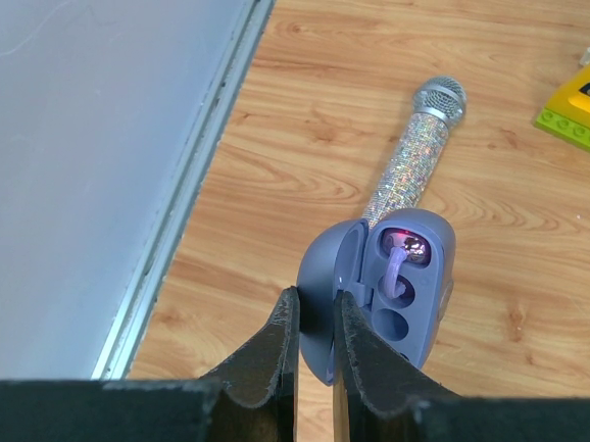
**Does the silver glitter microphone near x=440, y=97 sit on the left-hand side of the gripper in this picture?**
no

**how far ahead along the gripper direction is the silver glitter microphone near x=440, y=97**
roughly 28.1 cm

